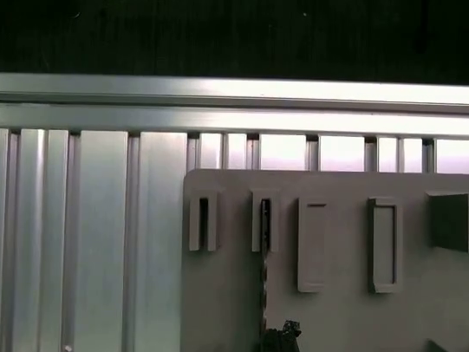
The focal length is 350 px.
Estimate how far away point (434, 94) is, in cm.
23.1
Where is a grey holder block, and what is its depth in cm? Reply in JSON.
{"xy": [385, 237], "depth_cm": 21.4}
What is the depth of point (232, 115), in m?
0.229
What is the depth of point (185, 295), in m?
0.220
